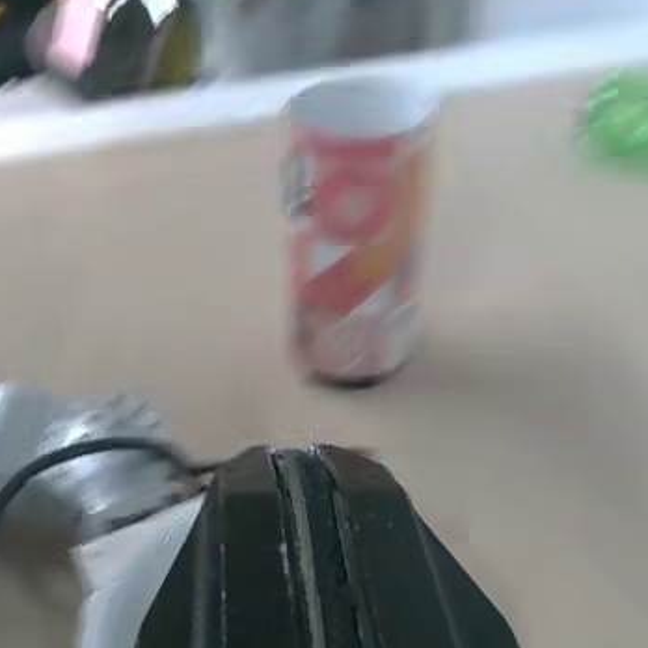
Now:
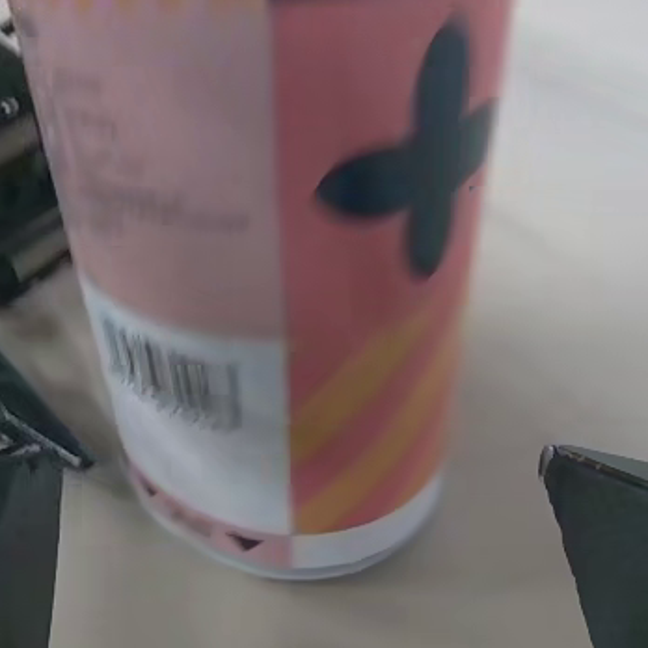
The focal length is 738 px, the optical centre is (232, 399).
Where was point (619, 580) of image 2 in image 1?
on the gripper
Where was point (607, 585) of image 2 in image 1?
on the gripper
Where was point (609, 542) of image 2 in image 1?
on the gripper
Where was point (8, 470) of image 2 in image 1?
on the gripper
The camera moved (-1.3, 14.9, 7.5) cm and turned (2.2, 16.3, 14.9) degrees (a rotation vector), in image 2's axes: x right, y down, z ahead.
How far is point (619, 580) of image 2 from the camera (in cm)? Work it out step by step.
In image 1: it moves with the camera, so can't triangulate
Estimated depth ≈ 8.4 cm
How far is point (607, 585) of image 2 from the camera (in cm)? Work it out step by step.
In image 1: it moves with the camera, so can't triangulate
Estimated depth ≈ 8.6 cm
